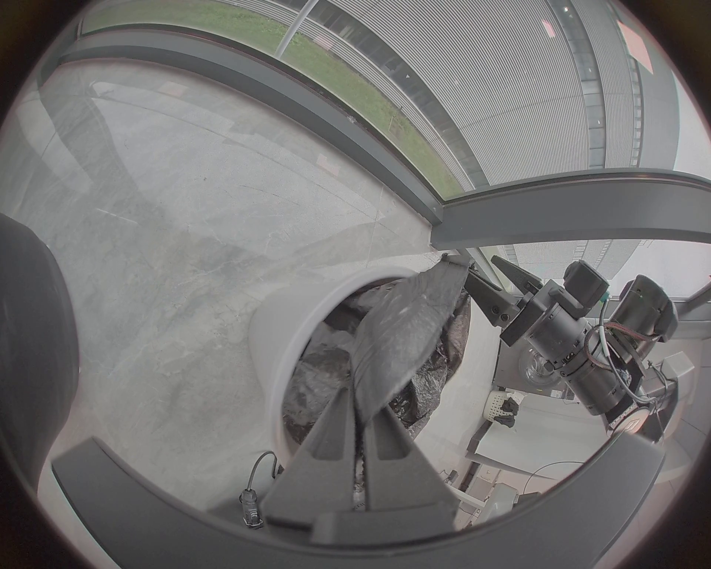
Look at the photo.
**Question:** From where this photo was taken, how far away is the point at column 296, row 169? (in mm) Digits only.
**Answer:** 344

**Question:** From this vantage point, how far off is the point at column 189, row 273? (in mm) Digits only.
**Answer:** 239

**Question:** Which sits further from the lens, the point at column 457, row 418 or the point at column 304, row 169?
**Answer:** point at column 457, row 418

**Question:** How far into the scene is the point at column 464, row 412, counting from the camera? (in mm) Digits only.
**Answer:** 1093

**Question:** What's the as-the-crow-flies distance from the point at column 464, row 412 to the point at column 457, row 418? (in mm) Digits only.
**Answer:** 110

**Question:** Is it the case that the point at column 521, row 379 lies farther from the camera than the point at column 194, row 266?
**Answer:** yes

**Question:** How much is the distance from the point at column 296, row 169 to the point at column 194, row 266? (in mm) Digits only.
**Answer:** 263

